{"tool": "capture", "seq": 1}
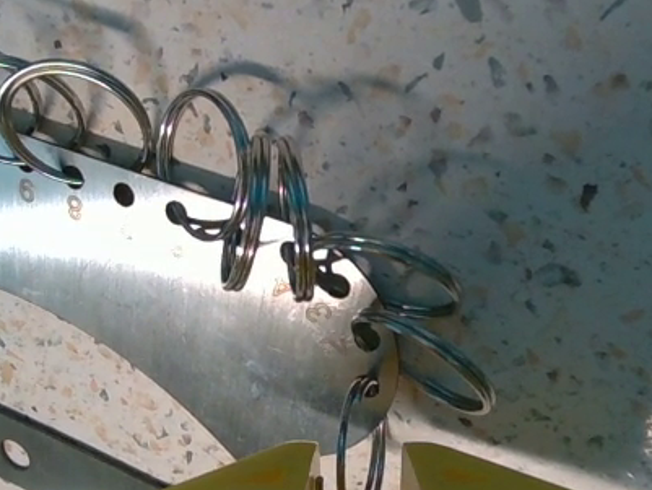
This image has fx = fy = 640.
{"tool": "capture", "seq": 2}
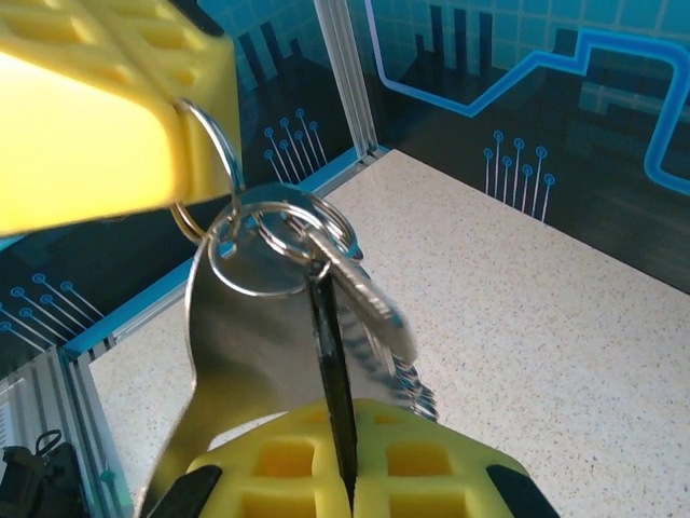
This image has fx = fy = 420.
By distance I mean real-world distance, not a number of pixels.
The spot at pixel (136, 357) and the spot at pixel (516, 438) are 58.3 centimetres apart.
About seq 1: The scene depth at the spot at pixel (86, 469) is 13.4 centimetres.
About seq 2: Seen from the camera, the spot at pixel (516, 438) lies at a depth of 47.5 centimetres.
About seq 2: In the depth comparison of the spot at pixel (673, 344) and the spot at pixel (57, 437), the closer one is the spot at pixel (673, 344).
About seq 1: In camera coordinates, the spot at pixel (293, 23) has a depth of 8.9 centimetres.
